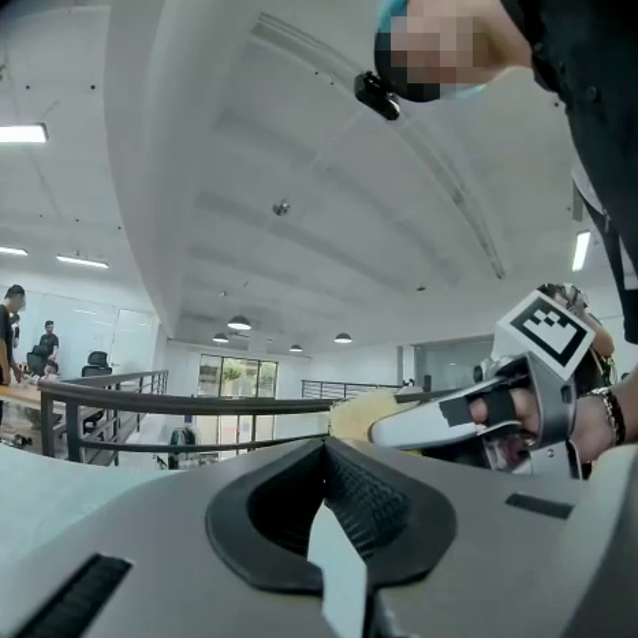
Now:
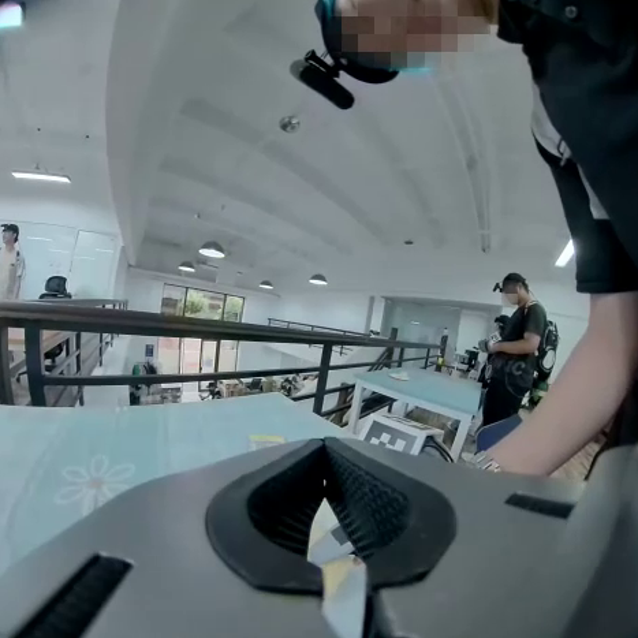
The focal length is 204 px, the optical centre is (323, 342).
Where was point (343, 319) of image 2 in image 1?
[374, 373]
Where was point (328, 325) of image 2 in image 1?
[361, 382]
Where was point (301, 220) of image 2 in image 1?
[318, 286]
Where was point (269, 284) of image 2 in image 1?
[299, 348]
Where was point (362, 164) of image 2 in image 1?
[360, 226]
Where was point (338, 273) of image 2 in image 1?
[361, 330]
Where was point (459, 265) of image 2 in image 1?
[479, 298]
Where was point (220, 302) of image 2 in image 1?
[256, 368]
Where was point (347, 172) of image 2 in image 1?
[348, 236]
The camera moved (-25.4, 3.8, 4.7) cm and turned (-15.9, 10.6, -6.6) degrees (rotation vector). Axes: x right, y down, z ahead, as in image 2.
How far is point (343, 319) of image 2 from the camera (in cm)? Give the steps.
In image 1: (374, 373)
Lens distortion: small
Corrected for the turn = (374, 373) rotated by (15.9, -10.6, 6.6) degrees = (334, 319)
Parallax in x = 334 - 343 = -9 px, too small to triangulate
Estimated depth ≈ 580.7 cm
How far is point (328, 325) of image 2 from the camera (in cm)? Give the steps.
In image 1: (361, 382)
Lens distortion: small
Corrected for the turn = (361, 382) rotated by (15.9, -10.6, 6.6) degrees = (321, 326)
Parallax in x = 321 - 328 = -7 px, too small to triangulate
Estimated depth ≈ 599.0 cm
